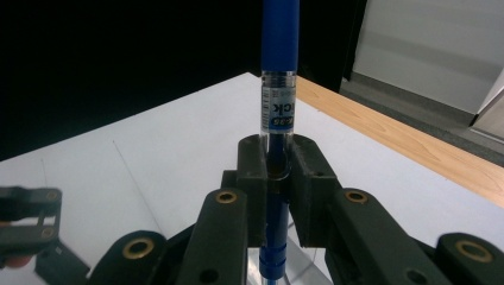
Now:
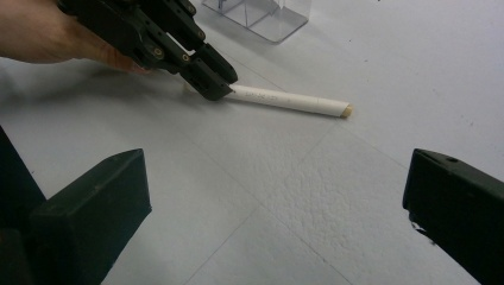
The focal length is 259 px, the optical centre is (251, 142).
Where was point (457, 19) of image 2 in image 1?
out of view
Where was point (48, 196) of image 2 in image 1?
out of view
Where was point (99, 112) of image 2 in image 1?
out of view
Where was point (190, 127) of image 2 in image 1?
out of view
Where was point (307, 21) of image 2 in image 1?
out of view
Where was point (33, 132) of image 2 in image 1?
out of view
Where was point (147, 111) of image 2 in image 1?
out of view
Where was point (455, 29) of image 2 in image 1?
out of view
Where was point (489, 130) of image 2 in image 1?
out of view
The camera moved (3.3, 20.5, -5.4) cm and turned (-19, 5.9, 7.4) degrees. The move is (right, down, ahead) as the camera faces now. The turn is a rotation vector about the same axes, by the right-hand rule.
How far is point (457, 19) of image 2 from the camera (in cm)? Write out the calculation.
Match in image 1: out of view, so can't triangulate
Depth by eye ≈ 27.3 cm
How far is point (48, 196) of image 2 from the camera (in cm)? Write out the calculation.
Match in image 1: out of view, so can't triangulate
Depth by eye ≈ 19.7 cm
